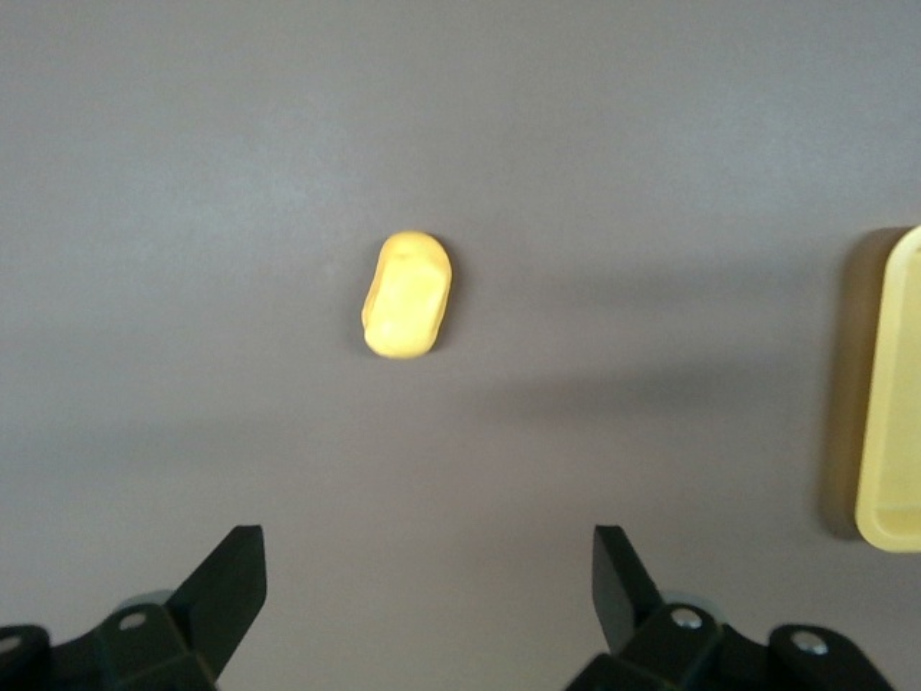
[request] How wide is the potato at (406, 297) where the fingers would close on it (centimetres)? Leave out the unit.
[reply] 5.4
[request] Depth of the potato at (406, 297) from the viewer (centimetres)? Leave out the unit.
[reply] 39.0
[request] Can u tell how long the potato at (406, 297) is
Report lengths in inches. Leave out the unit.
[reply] 3.6
